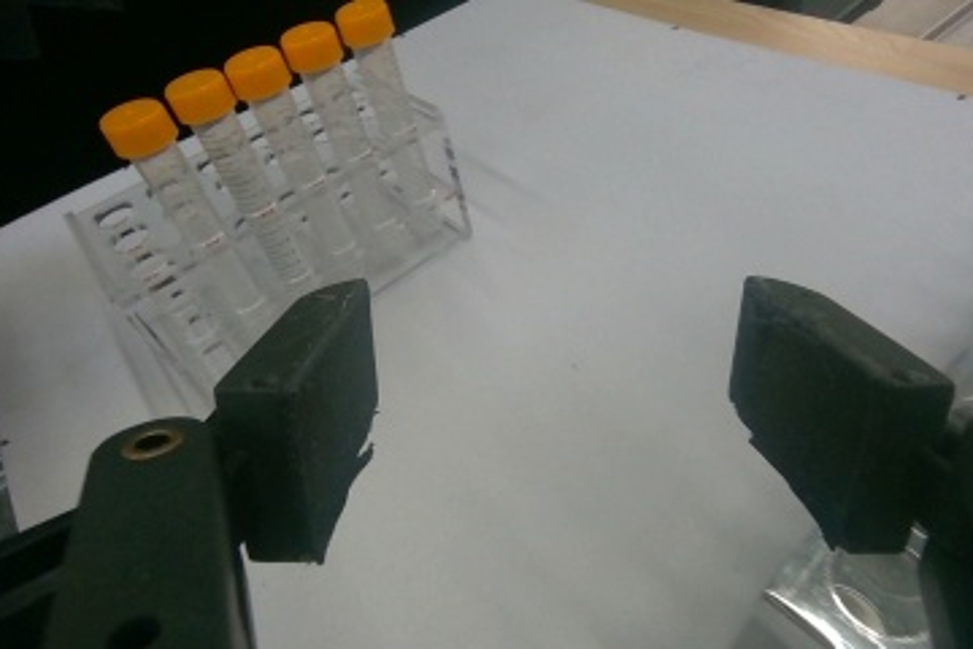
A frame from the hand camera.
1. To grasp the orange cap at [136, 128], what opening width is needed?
2.1 centimeters
